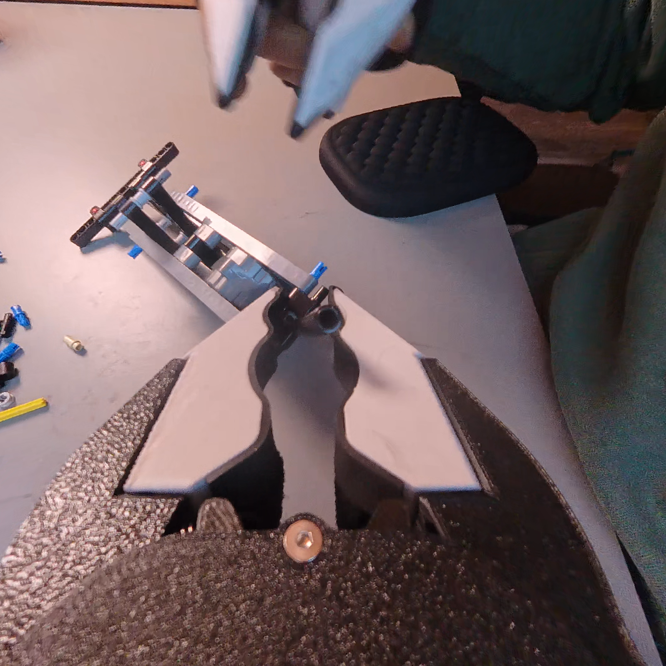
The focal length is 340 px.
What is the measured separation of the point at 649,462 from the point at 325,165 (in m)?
0.280

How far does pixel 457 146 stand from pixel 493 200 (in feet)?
0.181

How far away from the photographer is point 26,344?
0.192 metres

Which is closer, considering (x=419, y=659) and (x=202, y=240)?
(x=419, y=659)

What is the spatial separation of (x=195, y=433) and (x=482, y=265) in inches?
9.31

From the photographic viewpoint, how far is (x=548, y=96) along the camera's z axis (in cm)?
27.7

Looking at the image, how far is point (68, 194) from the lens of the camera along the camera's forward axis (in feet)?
0.852

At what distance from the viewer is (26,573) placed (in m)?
0.049

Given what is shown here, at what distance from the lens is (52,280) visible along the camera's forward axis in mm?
217

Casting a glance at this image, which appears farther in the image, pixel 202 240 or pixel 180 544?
pixel 202 240

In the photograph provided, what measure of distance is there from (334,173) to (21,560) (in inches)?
11.39

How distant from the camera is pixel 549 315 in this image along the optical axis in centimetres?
21.6

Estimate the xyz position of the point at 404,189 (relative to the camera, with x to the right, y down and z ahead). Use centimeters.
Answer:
(5.4, -11.2, 26.1)

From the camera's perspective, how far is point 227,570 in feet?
0.158

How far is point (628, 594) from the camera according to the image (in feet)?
0.510

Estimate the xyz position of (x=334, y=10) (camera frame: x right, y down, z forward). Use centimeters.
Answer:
(0.0, -10.3, 10.5)

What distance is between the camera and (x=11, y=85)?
1.099 ft

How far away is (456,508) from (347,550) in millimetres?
23

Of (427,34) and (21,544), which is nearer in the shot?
(21,544)

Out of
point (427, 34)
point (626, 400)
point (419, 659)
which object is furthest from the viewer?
point (427, 34)

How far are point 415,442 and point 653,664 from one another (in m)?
0.168

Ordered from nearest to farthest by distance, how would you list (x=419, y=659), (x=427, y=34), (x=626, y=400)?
(x=419, y=659), (x=626, y=400), (x=427, y=34)

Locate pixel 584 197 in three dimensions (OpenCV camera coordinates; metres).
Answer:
(0.280, -0.154, 0.395)
